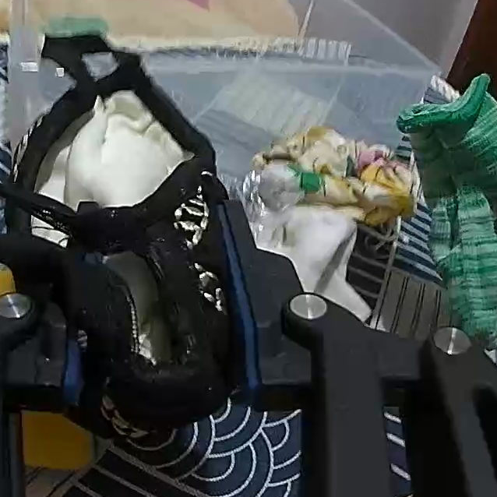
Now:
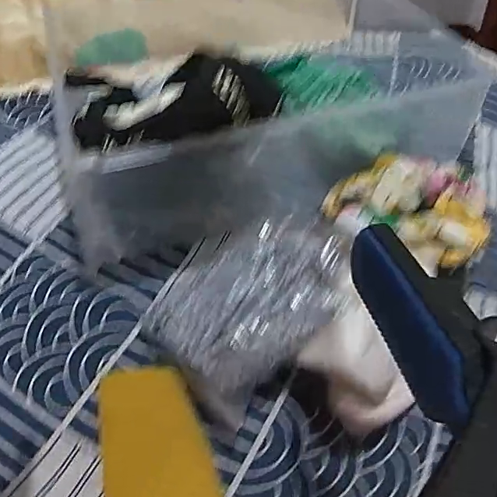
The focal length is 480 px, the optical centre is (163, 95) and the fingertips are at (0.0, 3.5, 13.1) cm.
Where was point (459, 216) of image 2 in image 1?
[386, 185]
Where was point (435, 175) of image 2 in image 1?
[366, 150]
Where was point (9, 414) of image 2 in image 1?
out of view
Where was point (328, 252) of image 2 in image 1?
[246, 188]
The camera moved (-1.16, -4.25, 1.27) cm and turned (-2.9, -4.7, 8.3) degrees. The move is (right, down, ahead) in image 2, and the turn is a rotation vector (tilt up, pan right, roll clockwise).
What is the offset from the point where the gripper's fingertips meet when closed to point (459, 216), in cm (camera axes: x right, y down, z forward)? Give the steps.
Match in image 1: (386, 185)
Lens distortion: too large to triangulate
Depth ≈ 19.2 cm
Right of the camera ≈ 14.2 cm
Down from the camera ≈ 5.8 cm
Offset = (right, down, depth) − fingertips = (14.2, 5.8, 19.2) − (0.0, 3.5, 13.1) = (14.2, 2.3, 6.1) cm
Would the fingertips close on that exact spot? no
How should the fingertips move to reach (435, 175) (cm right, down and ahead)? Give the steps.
Match in image 1: (366, 150)
Lens distortion: too large to triangulate
Depth ≈ 22.5 cm
Right of the camera ≈ 14.6 cm
Down from the camera ≈ 4.3 cm
Offset = (right, down, depth) − fingertips = (14.6, 4.3, 22.5) − (0.0, 3.5, 13.1) = (14.6, 0.8, 9.4) cm
Would the fingertips close on that exact spot? no
